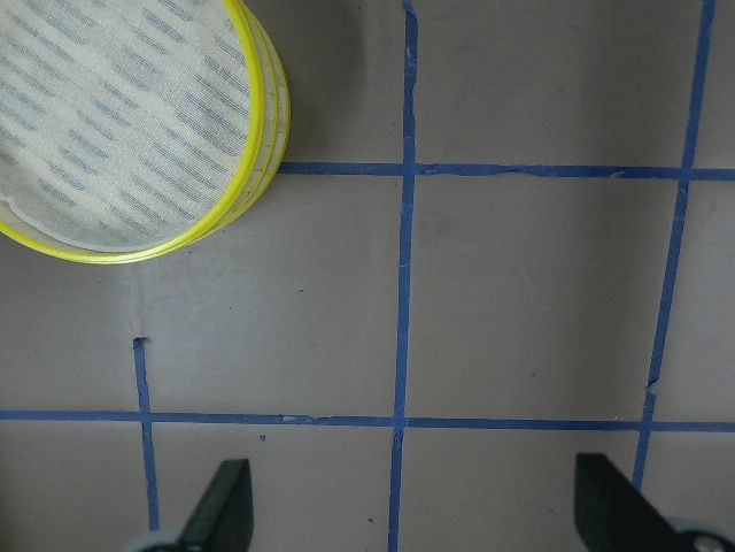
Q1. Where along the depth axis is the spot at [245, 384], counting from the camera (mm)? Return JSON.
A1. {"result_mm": 507}

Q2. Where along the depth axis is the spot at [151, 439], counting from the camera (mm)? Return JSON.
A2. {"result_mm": 523}

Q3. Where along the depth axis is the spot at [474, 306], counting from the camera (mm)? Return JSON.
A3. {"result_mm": 485}

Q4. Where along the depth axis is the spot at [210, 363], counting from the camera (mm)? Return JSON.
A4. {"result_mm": 502}

